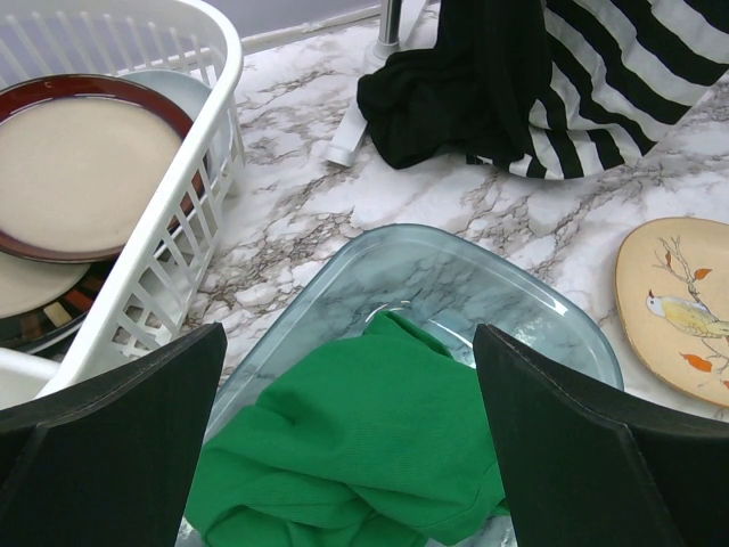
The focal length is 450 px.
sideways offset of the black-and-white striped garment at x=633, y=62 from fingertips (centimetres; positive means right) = +23.8
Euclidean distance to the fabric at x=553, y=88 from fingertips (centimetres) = 44.6
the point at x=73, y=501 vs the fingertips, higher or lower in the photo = lower
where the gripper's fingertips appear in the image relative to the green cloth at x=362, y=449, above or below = above
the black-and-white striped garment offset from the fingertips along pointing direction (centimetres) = 31.0
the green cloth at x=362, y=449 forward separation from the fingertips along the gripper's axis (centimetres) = 1.3
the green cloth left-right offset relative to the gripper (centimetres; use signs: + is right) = +0.3
